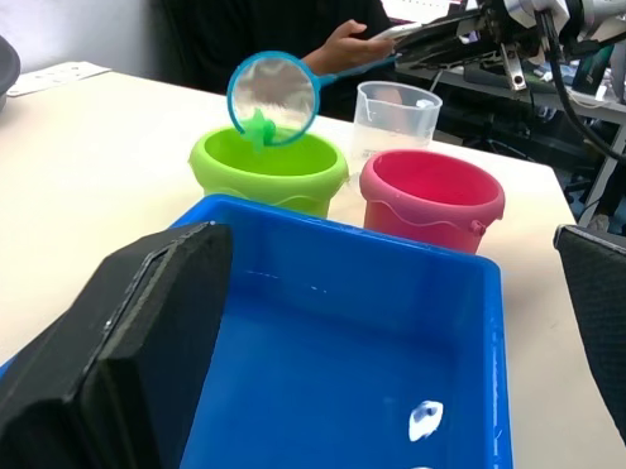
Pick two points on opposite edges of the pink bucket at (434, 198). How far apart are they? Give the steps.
True size ≈ 10.6 cm
Opposite edges: (359, 181), (502, 214)
Size in the image = √((502 - 359)² + (214 - 181)²) = 147 px
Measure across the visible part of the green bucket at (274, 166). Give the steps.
True size ≈ 11.0 cm
Opposite edges: (192, 150), (344, 180)
Size in the image = √((344 - 192)² + (180 - 150)²) = 155 px
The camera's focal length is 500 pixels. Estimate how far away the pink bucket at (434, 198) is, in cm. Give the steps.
Distance from the camera = focal length · true size / size in the image = 500 · 10.6 / 147 = 36.1 cm
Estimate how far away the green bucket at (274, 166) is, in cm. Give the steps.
Distance from the camera = focal length · true size / size in the image = 500 · 11.0 / 155 = 35.5 cm
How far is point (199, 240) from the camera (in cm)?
8.0
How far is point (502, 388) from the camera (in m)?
0.221
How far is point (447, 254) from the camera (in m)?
0.307
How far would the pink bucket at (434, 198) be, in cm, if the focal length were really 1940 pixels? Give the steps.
Distance from the camera = focal length · true size / size in the image = 1940 · 10.6 / 147 = 139.9 cm
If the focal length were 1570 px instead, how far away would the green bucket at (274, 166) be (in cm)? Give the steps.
Distance from the camera = focal length · true size / size in the image = 1570 · 11.0 / 155 = 111.4 cm
